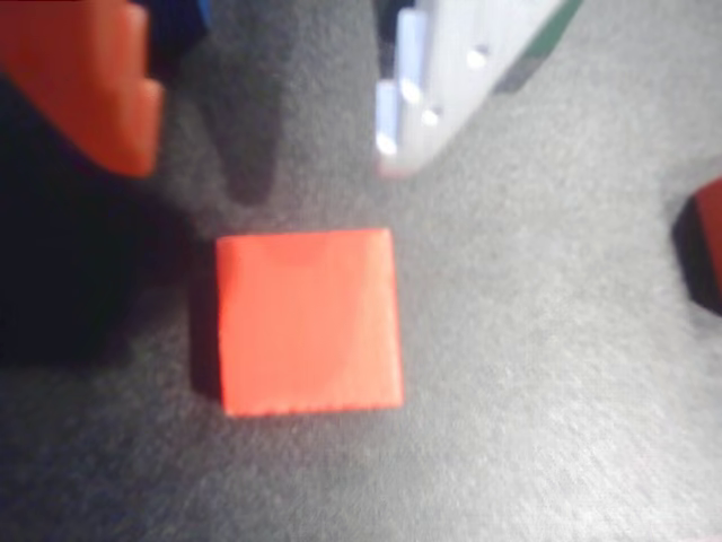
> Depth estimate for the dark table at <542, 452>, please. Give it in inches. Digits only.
6
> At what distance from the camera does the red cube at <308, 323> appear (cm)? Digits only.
13
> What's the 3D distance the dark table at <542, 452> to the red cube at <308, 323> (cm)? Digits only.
6
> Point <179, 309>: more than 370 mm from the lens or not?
no
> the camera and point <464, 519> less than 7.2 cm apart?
no
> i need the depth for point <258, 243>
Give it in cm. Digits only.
13
